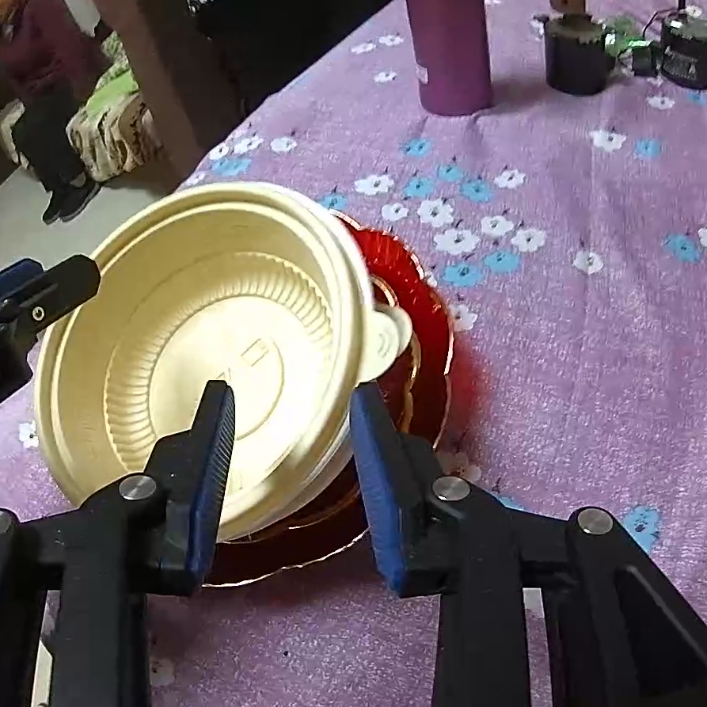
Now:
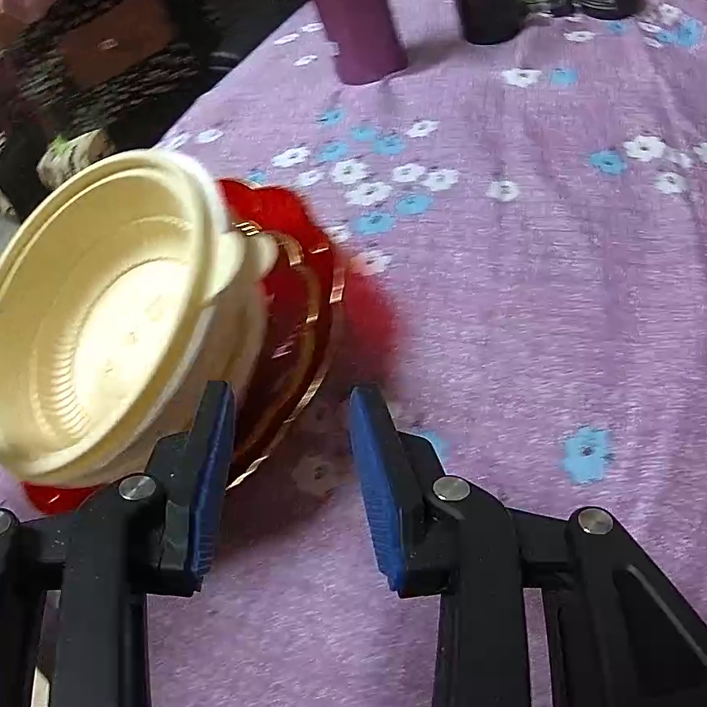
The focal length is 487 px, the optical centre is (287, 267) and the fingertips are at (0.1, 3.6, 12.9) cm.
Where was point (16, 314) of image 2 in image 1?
[95, 319]
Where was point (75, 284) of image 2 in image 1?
[160, 303]
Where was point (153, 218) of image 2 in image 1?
[259, 254]
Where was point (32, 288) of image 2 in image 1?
[116, 297]
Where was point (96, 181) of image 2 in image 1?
[202, 205]
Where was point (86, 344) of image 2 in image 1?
[166, 368]
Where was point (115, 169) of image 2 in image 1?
[228, 198]
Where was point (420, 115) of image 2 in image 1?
[508, 164]
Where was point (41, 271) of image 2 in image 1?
[127, 281]
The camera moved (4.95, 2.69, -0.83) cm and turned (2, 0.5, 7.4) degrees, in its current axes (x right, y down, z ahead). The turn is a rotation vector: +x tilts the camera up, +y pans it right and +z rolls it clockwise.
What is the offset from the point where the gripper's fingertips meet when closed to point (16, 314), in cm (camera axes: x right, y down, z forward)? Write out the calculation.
Match in image 1: (95, 319)
Lens distortion: too large to triangulate
Depth ≈ 22.2 cm
Right of the camera ≈ -14.0 cm
Down from the camera ≈ 2.4 cm
Offset = (right, down, depth) − fingertips = (-14.0, 2.4, 22.2) − (0.1, 3.6, 12.9) = (-14.1, -1.2, 9.3) cm
If I closed now, would that point be between the fingertips? no
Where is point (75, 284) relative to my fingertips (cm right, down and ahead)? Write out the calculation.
Match in image 1: (160, 303)
Lens distortion: too large to triangulate
Depth ≈ 23.9 cm
Right of the camera ≈ -11.2 cm
Down from the camera ≈ 0.9 cm
Offset = (right, down, depth) − fingertips = (-11.2, 0.9, 23.9) − (0.1, 3.6, 12.9) = (-11.3, -2.7, 11.0) cm
If I closed now, would that point be between the fingertips? no
